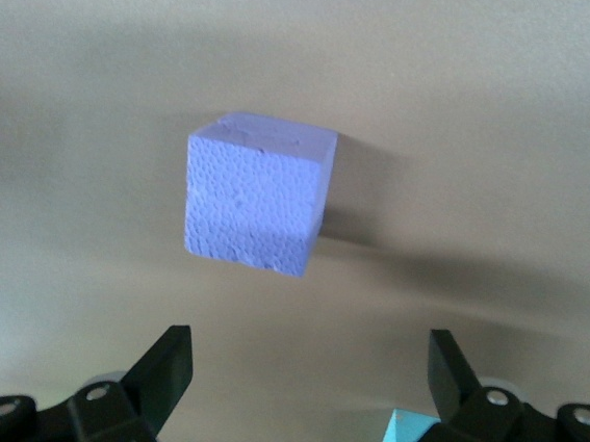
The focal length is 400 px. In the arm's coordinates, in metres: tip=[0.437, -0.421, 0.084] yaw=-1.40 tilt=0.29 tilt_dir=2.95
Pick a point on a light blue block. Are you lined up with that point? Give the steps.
Light blue block: at (408, 425)
Going straight down, the gripper lands at: (334, 245)
Gap right in the picture ≈ 0.051 m
Gap up in the picture ≈ -0.144 m
Picture right, in the arm's axes = (cos(yaw), sin(yaw)) = (cos(-1.40), sin(-1.40)) = (0.170, -0.985)
Picture up, in the arm's axes = (-sin(yaw), cos(yaw)) = (0.985, 0.170)
Move = gap right * picture right + gap up * picture up = 0.051 * (0.170, -0.985) + (-0.144) * (0.985, 0.170) = (-0.133, -0.075) m
Target = tip + move = (0.437, -0.421) + (-0.133, -0.075) = (0.304, -0.496) m
Length of the move = sqrt((-0.133)^2 + (-0.075)^2) = 0.153 m
Lined up (within 0.02 m)? 0.153 >= 0.02, so no
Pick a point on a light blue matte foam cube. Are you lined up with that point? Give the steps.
Light blue matte foam cube: at (257, 169)
Going straight down, the gripper lands at: (334, 245)
Gap right in the picture ≈ -0.024 m
Gap up in the picture ≈ 0.067 m
Picture right, in the arm's axes = (cos(yaw), sin(yaw)) = (cos(-1.40), sin(-1.40)) = (0.170, -0.985)
Picture up, in the arm's axes = (-sin(yaw), cos(yaw)) = (0.985, 0.170)
Move = gap right * picture right + gap up * picture up = -0.024 * (0.170, -0.985) + 0.067 * (0.985, 0.170) = (0.062, 0.035) m
Target = tip + move = (0.437, -0.421) + (0.062, 0.035) = (0.499, -0.386) m
Length of the move = sqrt(0.062^2 + 0.035^2) = 0.071 m
Lined up (within 0.02 m)? 0.071 >= 0.02, so no
